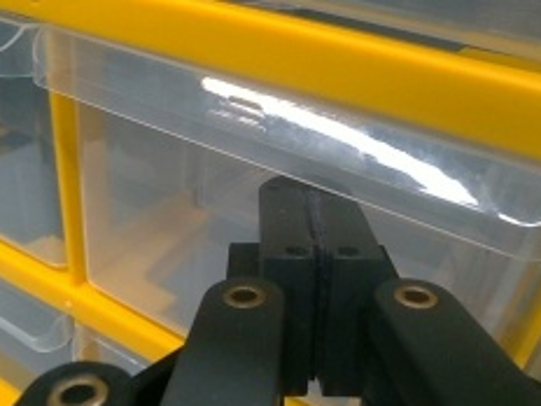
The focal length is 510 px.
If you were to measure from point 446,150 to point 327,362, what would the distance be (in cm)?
4.3

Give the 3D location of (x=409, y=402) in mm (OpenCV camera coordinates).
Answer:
(18, 25, 64)

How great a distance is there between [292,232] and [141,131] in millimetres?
59

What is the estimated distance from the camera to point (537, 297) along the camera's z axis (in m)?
0.087

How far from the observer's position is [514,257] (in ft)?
0.263

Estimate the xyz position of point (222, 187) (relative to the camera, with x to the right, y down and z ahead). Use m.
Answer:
(-0.011, -0.003, 0.112)

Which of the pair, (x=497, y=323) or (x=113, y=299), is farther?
(x=113, y=299)

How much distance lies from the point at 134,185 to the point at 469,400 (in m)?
0.105

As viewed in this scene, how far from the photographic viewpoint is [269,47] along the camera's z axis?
94mm

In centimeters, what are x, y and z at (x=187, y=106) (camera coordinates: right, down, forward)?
(-1.8, -2.1, 10.9)

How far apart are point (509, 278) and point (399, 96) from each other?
0.035m

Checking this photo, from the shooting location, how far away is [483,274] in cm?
8.6

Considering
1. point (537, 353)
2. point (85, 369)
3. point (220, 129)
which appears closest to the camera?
point (85, 369)

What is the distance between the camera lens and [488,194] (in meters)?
0.089

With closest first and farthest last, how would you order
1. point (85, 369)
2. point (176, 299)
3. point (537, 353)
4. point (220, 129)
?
1. point (85, 369)
2. point (537, 353)
3. point (220, 129)
4. point (176, 299)

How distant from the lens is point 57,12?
11.4 centimetres

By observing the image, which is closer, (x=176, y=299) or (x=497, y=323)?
(x=497, y=323)

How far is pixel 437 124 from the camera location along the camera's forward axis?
0.085 meters

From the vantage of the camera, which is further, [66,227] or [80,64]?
[66,227]

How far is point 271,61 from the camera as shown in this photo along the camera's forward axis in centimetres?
9.4

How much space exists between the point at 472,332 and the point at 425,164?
0.027 metres

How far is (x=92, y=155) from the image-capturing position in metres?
0.139

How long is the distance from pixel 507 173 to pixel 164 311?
101mm
